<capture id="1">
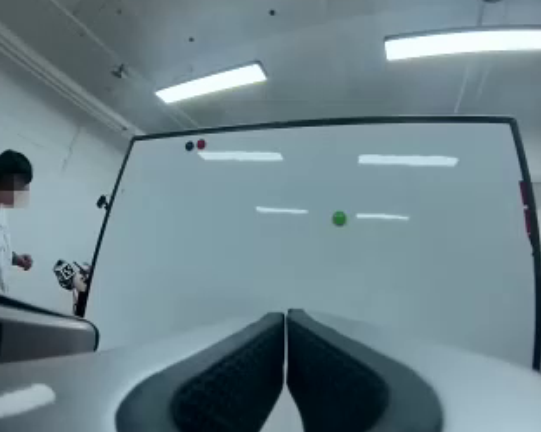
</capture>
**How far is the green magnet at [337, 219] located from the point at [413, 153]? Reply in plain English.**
The 3D distance between the green magnet at [337, 219] and the point at [413, 153] comes to 0.23 m.

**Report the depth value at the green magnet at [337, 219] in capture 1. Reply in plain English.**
Along the camera's viewing axis, the green magnet at [337, 219] in capture 1 is 0.55 m out.

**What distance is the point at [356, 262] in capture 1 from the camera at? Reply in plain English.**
Measured from the camera, the point at [356, 262] in capture 1 is 0.52 m away.

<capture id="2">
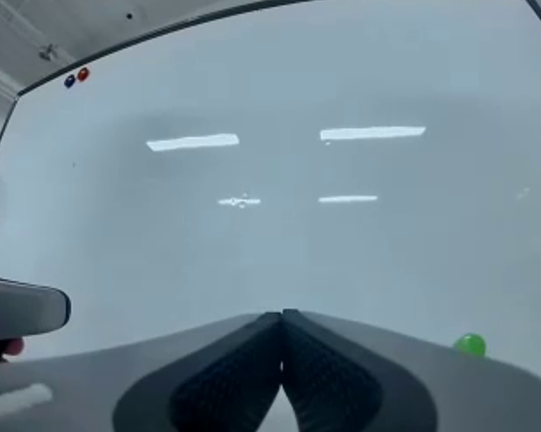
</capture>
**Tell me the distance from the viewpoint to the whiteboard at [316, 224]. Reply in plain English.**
The distance between the camera and the whiteboard at [316, 224] comes out to 0.24 m.

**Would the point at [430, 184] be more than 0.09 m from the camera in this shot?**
yes

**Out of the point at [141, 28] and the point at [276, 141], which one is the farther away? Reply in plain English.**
Of the point at [141, 28] and the point at [276, 141], the more remote from the camera is the point at [141, 28].

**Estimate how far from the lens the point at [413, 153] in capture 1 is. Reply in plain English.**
The point at [413, 153] in capture 1 is at a depth of 0.52 m.

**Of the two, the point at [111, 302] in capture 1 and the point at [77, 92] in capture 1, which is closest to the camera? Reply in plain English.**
For the point at [111, 302] in capture 1 versus the point at [77, 92] in capture 1, closer to the camera is the point at [111, 302] in capture 1.

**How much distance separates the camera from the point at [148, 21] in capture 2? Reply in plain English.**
The camera is separated from the point at [148, 21] in capture 2 by 2.00 m.

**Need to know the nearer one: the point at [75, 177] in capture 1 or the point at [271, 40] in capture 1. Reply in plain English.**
Of the point at [75, 177] in capture 1 and the point at [271, 40] in capture 1, the shallower in depth is the point at [271, 40] in capture 1.

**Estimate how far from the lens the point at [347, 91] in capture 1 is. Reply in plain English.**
The depth of the point at [347, 91] in capture 1 is 2.60 m.

